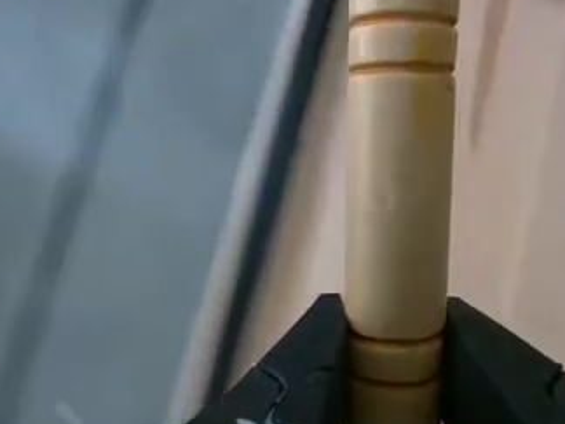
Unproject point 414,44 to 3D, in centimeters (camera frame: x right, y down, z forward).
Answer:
(2.0, -2.5, 8.4)

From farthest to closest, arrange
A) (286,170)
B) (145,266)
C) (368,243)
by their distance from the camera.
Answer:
(145,266) > (286,170) > (368,243)

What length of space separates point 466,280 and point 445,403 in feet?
0.936

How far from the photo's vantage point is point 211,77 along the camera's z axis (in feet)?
5.638

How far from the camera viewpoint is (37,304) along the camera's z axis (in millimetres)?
1841

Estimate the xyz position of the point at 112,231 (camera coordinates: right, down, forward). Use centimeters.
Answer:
(-50.7, 6.0, 175.6)

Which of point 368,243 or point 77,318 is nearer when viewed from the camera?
point 368,243

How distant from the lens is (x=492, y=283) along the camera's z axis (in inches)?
13.86

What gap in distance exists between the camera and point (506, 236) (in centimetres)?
35.6

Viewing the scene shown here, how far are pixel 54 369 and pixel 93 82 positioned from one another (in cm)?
94.5

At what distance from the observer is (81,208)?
73.15 inches

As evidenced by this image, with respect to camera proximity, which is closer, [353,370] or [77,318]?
[353,370]

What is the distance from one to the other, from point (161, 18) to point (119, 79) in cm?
24.2

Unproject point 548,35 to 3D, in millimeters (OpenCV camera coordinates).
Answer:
(184, -122, 378)

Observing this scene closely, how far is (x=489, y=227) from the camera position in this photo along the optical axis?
36.3 cm

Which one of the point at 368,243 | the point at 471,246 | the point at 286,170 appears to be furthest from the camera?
the point at 286,170

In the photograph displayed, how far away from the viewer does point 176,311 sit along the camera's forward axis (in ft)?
5.062

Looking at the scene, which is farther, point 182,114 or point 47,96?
point 47,96

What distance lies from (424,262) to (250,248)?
1.187ft

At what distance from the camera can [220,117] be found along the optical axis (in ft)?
5.432

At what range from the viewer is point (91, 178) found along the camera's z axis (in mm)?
1870

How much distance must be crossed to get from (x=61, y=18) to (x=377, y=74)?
237.3cm

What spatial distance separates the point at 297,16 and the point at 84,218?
1508 millimetres
